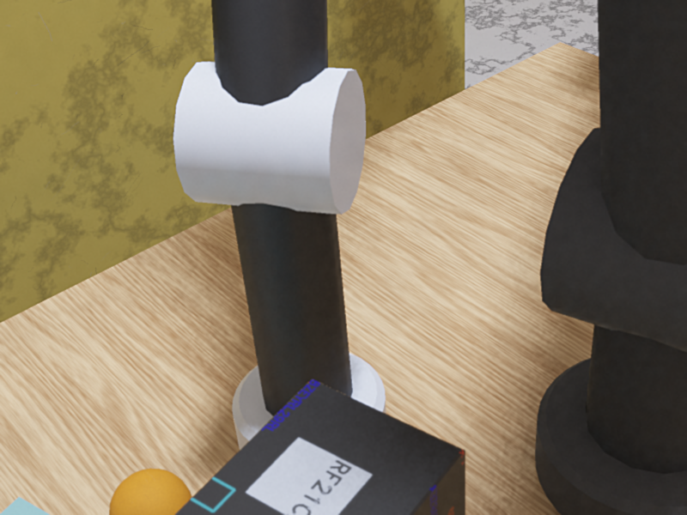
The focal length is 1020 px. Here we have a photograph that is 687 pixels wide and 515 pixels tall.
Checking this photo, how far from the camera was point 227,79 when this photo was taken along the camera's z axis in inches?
15.96

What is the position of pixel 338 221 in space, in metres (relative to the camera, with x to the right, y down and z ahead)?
(-0.003, -0.025, 0.703)

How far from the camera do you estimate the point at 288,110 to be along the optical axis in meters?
0.399

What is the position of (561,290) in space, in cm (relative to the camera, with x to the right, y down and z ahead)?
(9.0, 1.4, 42.2)

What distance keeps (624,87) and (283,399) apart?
0.772ft

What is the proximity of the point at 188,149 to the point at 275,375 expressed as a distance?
0.130 m

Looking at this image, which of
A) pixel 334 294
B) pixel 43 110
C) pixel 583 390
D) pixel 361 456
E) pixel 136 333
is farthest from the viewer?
pixel 43 110

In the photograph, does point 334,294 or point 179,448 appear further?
point 179,448

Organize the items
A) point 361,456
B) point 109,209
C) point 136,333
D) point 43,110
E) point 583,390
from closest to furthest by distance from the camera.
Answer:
point 361,456
point 583,390
point 136,333
point 43,110
point 109,209

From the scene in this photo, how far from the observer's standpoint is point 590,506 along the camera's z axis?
46.5cm

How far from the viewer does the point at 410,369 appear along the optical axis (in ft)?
1.907

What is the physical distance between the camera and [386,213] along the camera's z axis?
706 mm

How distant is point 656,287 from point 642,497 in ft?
0.371

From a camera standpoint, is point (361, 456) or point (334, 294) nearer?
point (361, 456)

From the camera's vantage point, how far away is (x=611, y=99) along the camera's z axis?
0.351 metres

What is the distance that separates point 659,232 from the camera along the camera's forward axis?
1.241ft

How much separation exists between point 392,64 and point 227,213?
307 millimetres

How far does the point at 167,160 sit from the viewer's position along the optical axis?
2.738 feet

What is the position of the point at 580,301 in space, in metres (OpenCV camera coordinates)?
(0.097, 0.018, 0.421)

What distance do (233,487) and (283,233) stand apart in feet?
0.462

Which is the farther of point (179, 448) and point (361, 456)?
point (179, 448)

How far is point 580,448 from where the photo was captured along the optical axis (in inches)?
18.90

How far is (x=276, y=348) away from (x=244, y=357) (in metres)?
0.128
